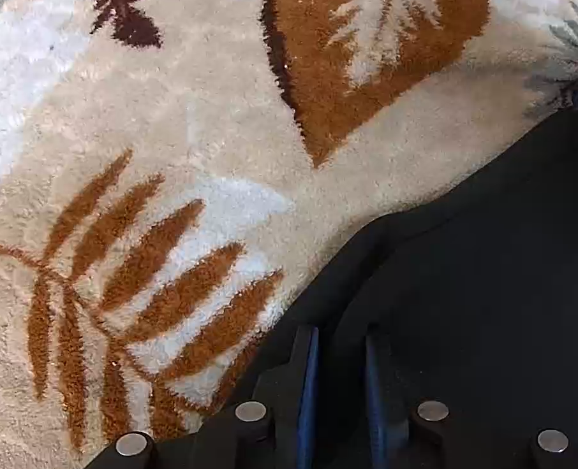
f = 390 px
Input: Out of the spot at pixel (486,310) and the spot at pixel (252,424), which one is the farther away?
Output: the spot at pixel (486,310)
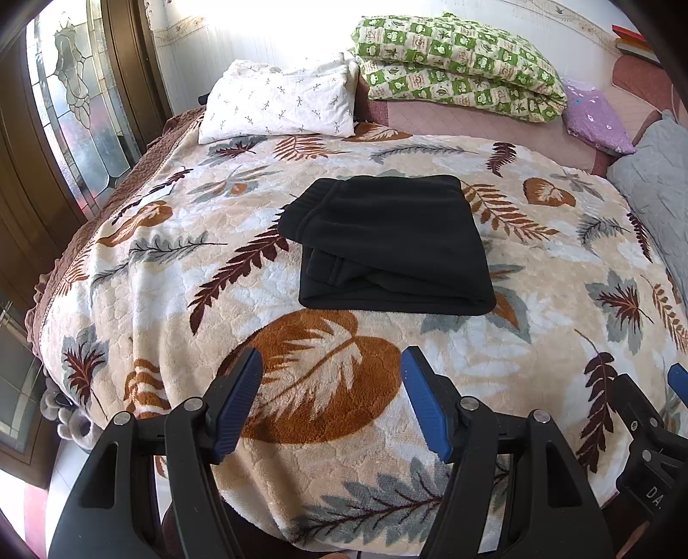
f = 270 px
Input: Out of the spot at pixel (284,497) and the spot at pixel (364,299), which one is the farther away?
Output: the spot at pixel (364,299)
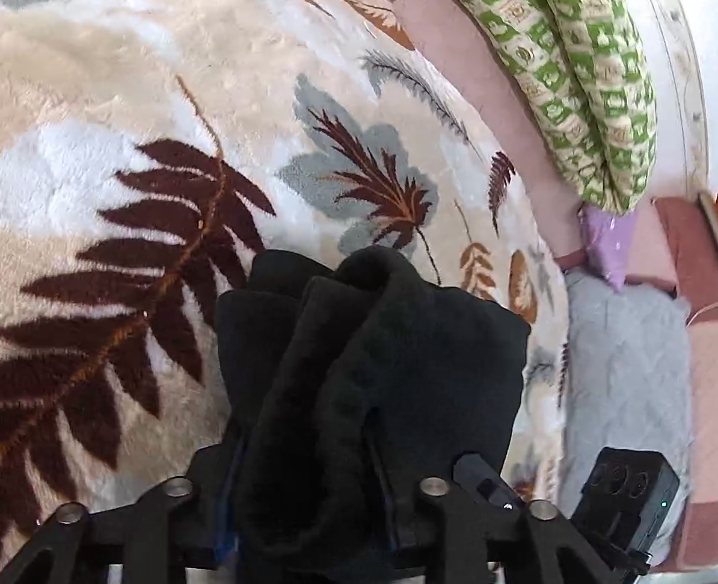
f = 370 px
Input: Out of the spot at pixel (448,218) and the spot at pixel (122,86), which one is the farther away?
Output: the spot at pixel (448,218)
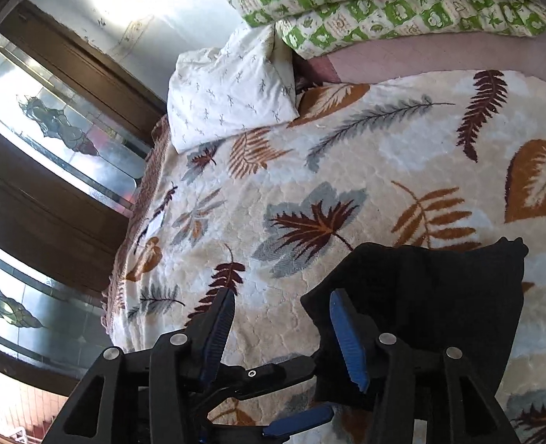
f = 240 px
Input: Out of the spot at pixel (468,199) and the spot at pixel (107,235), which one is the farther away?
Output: the spot at pixel (107,235)
